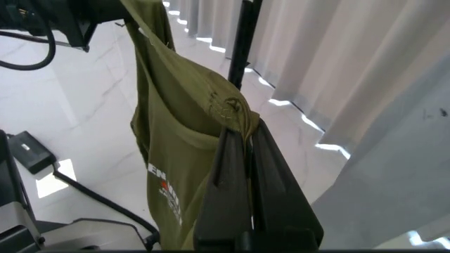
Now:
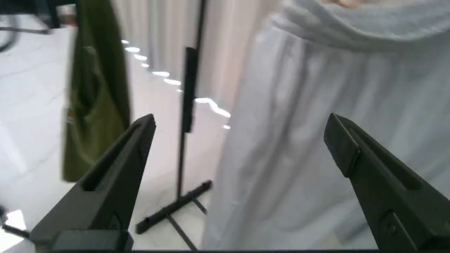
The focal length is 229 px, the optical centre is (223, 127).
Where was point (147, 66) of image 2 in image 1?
[188, 31]
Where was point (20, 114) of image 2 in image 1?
[72, 71]
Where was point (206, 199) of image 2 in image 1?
hidden
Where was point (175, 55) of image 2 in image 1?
[221, 19]
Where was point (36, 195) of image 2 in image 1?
[83, 148]
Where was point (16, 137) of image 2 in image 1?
[68, 92]
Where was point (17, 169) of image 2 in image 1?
[68, 121]
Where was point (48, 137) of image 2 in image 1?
[95, 94]
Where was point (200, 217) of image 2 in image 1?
hidden
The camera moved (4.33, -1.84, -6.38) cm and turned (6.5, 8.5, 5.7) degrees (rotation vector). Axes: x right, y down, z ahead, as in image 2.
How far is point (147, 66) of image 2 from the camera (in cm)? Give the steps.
Match in image 1: (188, 31)
Lens distortion: small
With the camera's turn undone = (188, 31) rotated by (-6.5, -8.5, -5.7) degrees = (146, 63)
Disparity in y = 63 - 66 = -3 px, too small to triangulate
Depth ≈ 200.5 cm
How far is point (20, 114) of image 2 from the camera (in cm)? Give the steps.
Match in image 1: (72, 71)
Lens distortion: small
With the camera's turn undone = (72, 71) rotated by (-6.5, -8.5, -5.7) degrees = (17, 111)
Disparity in x = 17 - 20 = -3 px, too small to triangulate
Depth ≈ 131.1 cm
